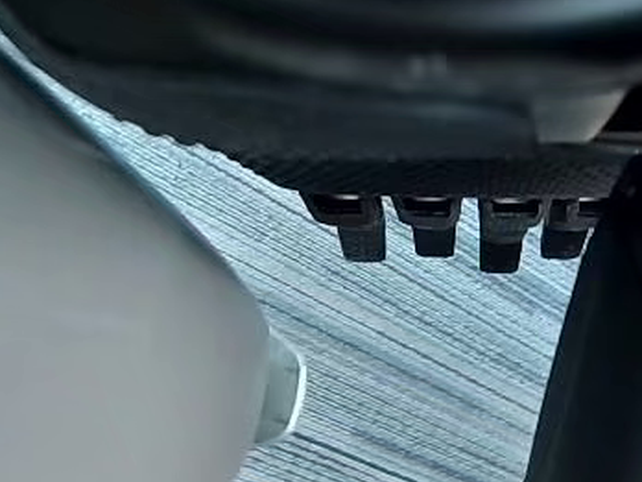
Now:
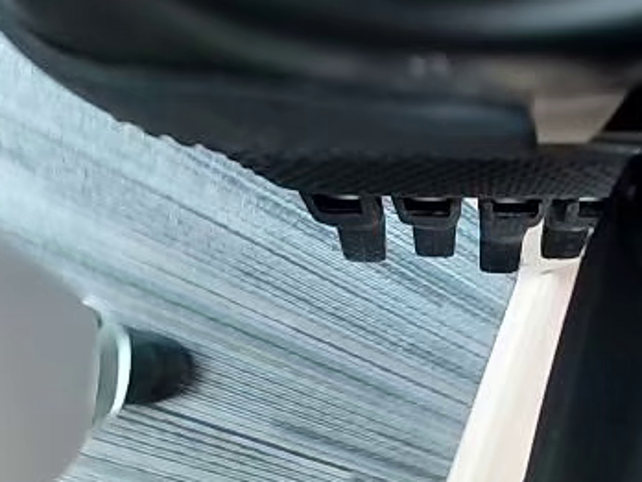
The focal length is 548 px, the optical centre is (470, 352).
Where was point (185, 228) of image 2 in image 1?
[275, 221]
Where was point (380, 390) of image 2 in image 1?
[465, 403]
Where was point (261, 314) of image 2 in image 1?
[346, 315]
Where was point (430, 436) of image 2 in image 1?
[515, 456]
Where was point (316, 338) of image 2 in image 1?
[401, 344]
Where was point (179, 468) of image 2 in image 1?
[255, 475]
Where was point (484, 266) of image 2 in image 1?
on the gripper
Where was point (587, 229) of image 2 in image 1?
on the gripper
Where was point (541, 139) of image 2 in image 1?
on the gripper
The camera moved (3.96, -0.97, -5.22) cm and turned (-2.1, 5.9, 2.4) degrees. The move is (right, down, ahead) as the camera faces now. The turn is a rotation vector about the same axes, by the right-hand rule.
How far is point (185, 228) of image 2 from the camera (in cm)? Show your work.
Same point in image 1: (275, 221)
Lens distortion: small
Corrected for the turn = (275, 221) rotated by (2.1, -5.9, -2.4) degrees = (200, 203)
Disparity in y = 203 - 228 = -25 px
Pixels from centre = 203 - 352 = -149 px
Depth = (focal length * move down - pixels from centre * move ahead) / disparity = (548 * (-0.97) - (-149) * (-5.22)) / (-25) = (-531.56 - 777.78) / (-25) = -1309.34 / (-25) = 52.4 cm
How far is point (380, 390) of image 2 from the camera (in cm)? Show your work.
Same point in image 1: (465, 403)
Lens distortion: small
Corrected for the turn = (465, 403) rotated by (2.1, -5.9, -2.4) degrees = (410, 384)
Disparity in x = 410 - 380 = 30 px
Pixels from centre = 410 - 470 = -60 px
Depth = (focal length * move right - pixels from centre * move ahead) / disparity = (548 * 3.96 - (-60) * (-5.22)) / 30 = (2170.08 - 313.2) / 30 = 1856.88 / 30 = 61.9 cm
